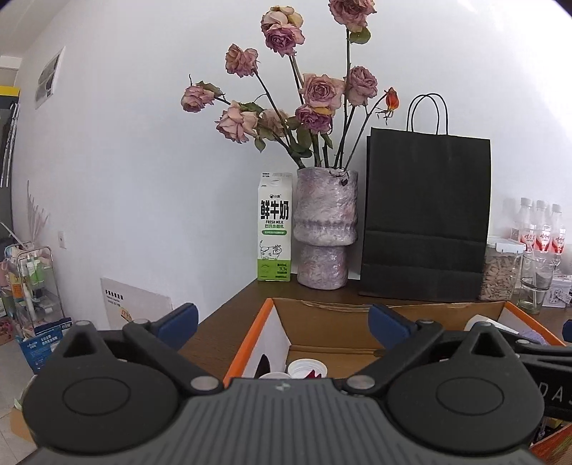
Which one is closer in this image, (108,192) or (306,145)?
(306,145)

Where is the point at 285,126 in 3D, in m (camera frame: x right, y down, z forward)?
(0.004, -0.221, 0.490)

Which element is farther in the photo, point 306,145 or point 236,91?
point 236,91

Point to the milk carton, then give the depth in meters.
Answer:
[274, 229], 0.558 meters

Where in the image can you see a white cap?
(306,368)

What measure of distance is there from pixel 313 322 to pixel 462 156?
41.0cm

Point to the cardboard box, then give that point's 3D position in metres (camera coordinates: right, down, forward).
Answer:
(322,324), at (0.046, 0.102, 0.309)

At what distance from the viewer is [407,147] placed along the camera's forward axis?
45.1 cm

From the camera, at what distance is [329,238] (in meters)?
0.499

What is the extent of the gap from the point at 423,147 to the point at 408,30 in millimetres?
350

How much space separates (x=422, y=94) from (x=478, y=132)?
164 mm

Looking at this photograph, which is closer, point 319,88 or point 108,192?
point 319,88

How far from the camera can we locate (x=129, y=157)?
0.779 metres

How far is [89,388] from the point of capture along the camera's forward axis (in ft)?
0.148

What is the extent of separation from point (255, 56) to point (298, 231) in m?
0.355

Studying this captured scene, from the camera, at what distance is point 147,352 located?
7.0 centimetres

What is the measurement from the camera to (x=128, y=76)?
28.66 inches

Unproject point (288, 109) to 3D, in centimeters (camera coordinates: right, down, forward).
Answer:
(1.1, -31.4, 59.6)

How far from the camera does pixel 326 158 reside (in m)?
0.472

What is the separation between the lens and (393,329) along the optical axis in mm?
108
